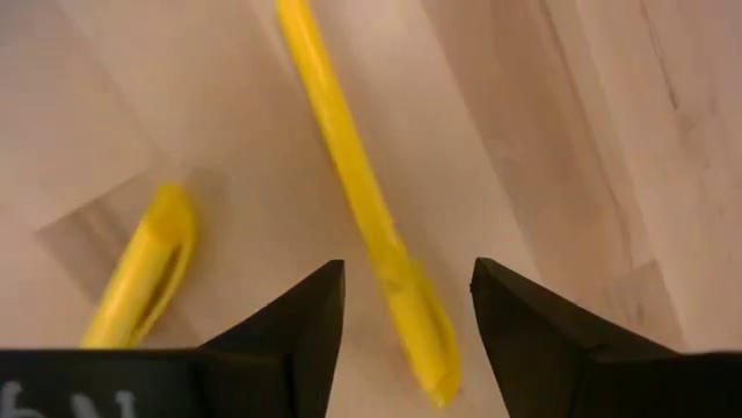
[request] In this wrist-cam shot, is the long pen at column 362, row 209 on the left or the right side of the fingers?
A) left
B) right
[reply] A
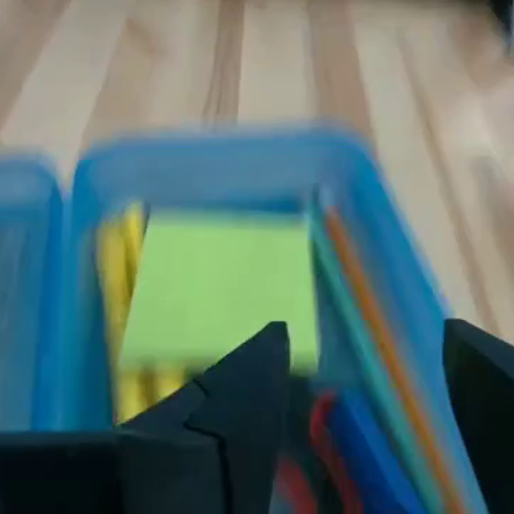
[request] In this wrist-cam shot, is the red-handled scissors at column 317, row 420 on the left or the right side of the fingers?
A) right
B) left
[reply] B
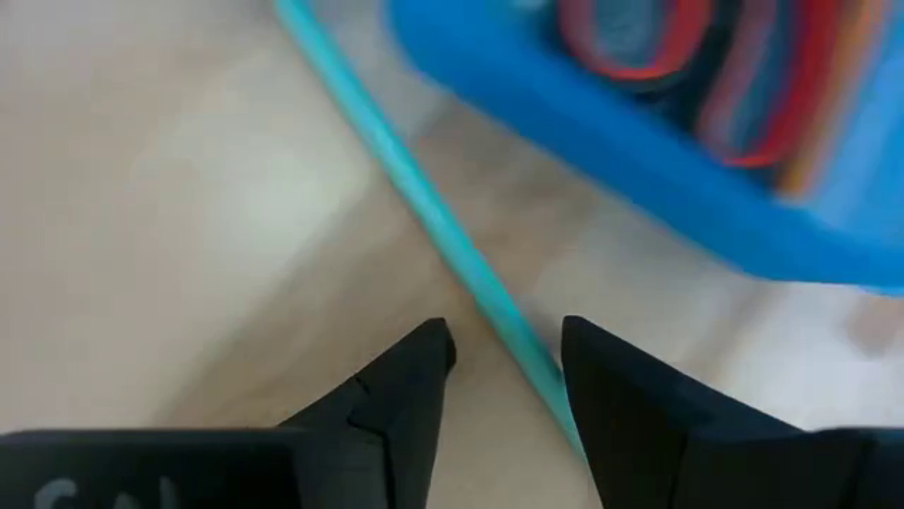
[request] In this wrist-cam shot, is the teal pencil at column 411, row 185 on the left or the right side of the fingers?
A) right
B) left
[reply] B
